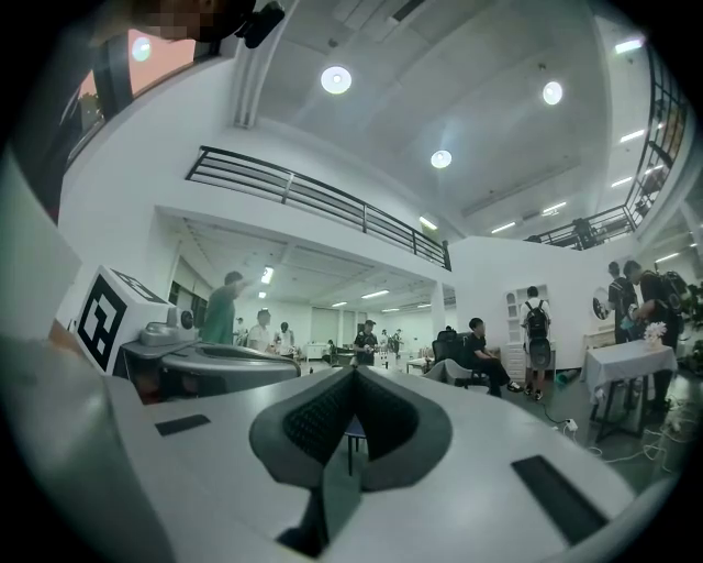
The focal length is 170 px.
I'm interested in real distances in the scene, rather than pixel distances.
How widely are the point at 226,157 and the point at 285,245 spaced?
1.98 m

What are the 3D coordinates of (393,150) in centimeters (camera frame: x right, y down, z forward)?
(119.0, -387.7, 407.3)

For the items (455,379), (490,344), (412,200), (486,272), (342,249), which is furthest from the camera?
(412,200)

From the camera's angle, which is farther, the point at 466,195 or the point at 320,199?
the point at 466,195

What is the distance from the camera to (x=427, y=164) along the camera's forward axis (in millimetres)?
4415

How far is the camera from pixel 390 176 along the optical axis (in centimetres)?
435.8

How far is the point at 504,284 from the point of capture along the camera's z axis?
333.8 centimetres

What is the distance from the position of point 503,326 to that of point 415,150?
538.0 cm

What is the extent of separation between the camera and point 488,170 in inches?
164.85

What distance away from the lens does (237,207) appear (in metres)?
1.94

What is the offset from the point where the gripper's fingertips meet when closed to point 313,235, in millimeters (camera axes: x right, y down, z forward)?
(-622, -764, 2405)

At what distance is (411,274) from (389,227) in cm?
136.5

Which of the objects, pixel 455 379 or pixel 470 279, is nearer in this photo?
pixel 455 379

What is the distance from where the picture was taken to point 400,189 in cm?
471.9

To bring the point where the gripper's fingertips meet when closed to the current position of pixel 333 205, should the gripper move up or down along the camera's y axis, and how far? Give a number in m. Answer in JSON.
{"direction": "up", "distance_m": 1.530}

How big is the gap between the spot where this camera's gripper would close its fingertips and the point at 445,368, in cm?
237.6

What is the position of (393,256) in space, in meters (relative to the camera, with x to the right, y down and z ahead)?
(0.841, -0.508, 3.378)

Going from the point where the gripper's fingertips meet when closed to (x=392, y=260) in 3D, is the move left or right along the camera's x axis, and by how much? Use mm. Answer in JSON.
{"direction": "right", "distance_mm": 816}

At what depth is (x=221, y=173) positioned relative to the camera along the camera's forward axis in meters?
2.03

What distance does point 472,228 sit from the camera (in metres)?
7.13

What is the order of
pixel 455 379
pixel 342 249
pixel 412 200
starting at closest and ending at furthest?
pixel 455 379, pixel 342 249, pixel 412 200

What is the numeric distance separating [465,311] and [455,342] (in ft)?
7.16

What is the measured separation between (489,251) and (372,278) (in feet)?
11.36

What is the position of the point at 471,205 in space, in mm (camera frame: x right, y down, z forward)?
(4991, -3209, 5750)

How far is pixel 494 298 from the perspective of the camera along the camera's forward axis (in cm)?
349.1

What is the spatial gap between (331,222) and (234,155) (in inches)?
83.98

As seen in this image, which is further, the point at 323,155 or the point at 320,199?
the point at 323,155
